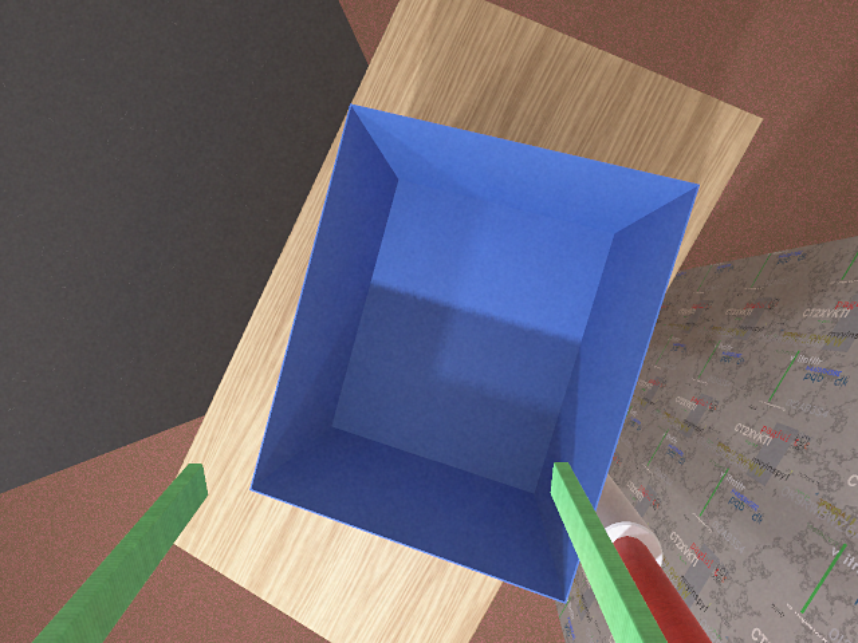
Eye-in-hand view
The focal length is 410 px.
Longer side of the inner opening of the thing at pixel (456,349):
38.3 centimeters
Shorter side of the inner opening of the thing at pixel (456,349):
31.4 centimeters
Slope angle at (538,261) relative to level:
0 deg
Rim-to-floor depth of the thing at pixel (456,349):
21.9 centimeters
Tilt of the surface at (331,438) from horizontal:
90 deg
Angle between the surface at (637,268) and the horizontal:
90 deg
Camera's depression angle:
82 deg
